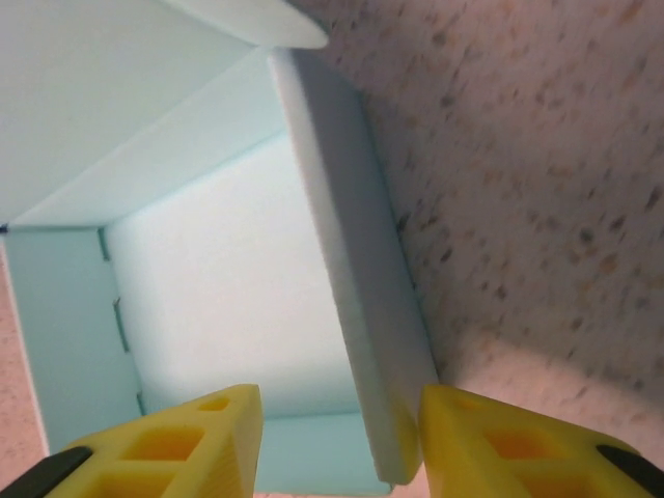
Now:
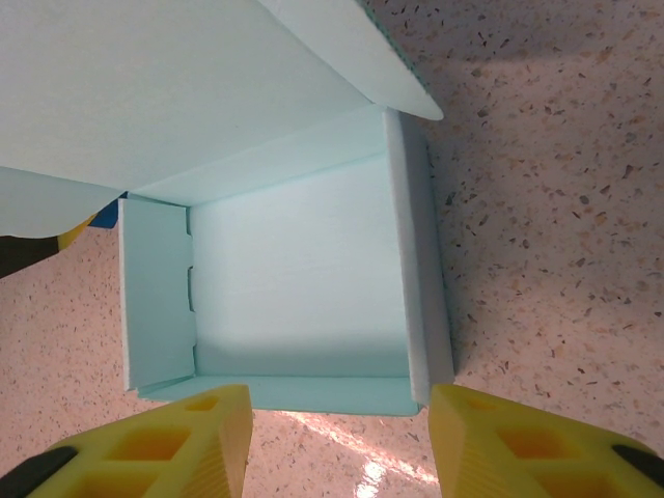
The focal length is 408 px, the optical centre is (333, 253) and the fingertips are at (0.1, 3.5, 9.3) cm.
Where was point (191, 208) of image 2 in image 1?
[104, 228]
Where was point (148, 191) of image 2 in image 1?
[34, 218]
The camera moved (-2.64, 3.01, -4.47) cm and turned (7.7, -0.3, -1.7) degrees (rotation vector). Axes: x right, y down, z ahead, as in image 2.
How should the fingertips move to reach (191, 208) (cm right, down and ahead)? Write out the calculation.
In image 1: (104, 228)
Lens distortion: small
Corrected for the turn = (104, 228) rotated by (-7.7, 0.3, 1.7) degrees = (107, 276)
Parallax in x = 107 - 191 = -84 px
Pixels from centre = 107 - 333 = -226 px
Depth = (focal length * move right - pixels from centre * move ahead) / parallax = (408 * (-2.64) - (-226) * (-4.47)) / (-84) = (-1077.12 - 1010.22) / (-84) = -2087.34 / (-84) = 24.8 cm
Right of the camera = (x - centre x) * depth / focal length = (191 - 333) * 24.8 / 408 = -8.6 cm
Down from the camera = (y - centre y) * depth / focal length = (208 - 253) * 24.8 / 408 = -2.7 cm
From the fingertips = (right, down, depth) - fingertips = (-8.6, -2.7, 24.8) - (0.1, 3.5, 9.3) = (-8.7, -6.2, 15.5) cm
Would closing now pinch that exact spot? no
